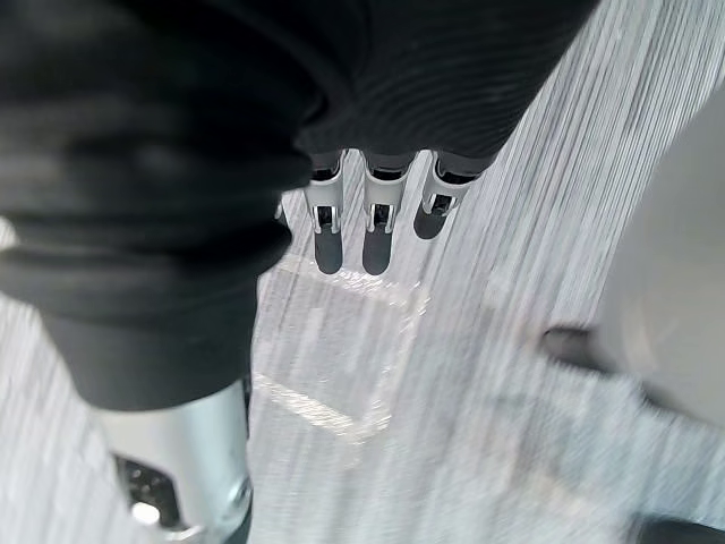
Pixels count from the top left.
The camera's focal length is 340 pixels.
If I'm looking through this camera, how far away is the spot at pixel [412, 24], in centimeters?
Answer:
Somewhere near 5.3 cm.
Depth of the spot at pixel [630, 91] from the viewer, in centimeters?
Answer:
Estimated at 52.8 cm.
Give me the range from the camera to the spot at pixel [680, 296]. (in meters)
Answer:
0.153 m.
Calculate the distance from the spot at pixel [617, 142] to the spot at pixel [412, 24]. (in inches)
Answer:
My estimate is 25.4 in.
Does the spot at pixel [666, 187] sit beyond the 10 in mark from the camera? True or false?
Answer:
false
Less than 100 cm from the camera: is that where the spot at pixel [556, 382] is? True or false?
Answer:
true
